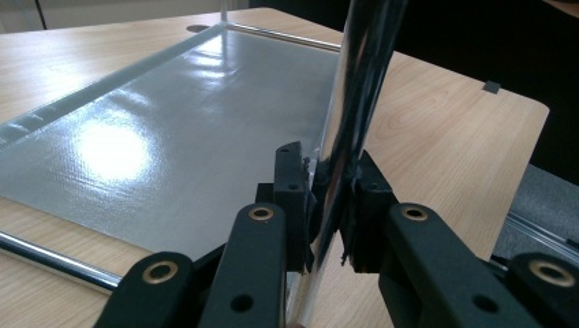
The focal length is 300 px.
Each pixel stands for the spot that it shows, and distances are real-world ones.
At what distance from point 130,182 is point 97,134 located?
0.074 meters

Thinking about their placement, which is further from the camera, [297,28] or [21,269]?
[297,28]

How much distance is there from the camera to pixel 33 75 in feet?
1.045

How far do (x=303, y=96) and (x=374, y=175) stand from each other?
0.281 m

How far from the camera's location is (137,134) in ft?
0.849

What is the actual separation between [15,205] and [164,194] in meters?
0.089

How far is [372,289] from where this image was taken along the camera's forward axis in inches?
6.71

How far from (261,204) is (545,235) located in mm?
1488

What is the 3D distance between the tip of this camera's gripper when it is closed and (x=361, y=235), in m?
0.034

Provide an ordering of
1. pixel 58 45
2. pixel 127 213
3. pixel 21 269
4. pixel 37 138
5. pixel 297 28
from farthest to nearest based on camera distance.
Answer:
pixel 297 28, pixel 58 45, pixel 37 138, pixel 127 213, pixel 21 269

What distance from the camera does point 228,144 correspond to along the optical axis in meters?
0.264

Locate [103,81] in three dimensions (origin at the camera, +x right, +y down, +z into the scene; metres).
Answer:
(-0.202, -0.090, 0.320)

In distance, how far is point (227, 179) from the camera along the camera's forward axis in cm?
22.8

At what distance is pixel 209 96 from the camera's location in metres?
0.328

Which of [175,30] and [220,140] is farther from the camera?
[175,30]

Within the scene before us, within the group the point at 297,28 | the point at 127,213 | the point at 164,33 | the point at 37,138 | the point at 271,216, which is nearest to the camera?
the point at 271,216

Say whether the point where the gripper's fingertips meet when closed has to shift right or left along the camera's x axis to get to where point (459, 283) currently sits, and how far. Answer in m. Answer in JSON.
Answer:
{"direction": "right", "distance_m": 0.020}

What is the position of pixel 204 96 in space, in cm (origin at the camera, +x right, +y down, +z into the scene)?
(-9.3, -7.4, 32.7)

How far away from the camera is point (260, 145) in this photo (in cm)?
26.8

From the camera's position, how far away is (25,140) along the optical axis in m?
0.235

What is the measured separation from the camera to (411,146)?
29.5cm

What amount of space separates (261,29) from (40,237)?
18.88 inches

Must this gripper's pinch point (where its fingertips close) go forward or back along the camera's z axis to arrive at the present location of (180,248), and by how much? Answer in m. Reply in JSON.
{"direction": "forward", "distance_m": 0.065}

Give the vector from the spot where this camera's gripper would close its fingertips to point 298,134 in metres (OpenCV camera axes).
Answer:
(-0.001, -0.035, 0.175)

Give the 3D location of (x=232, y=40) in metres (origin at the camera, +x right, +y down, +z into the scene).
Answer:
(-0.091, -0.204, 0.488)

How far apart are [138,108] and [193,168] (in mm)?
111

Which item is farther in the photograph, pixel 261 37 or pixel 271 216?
pixel 261 37
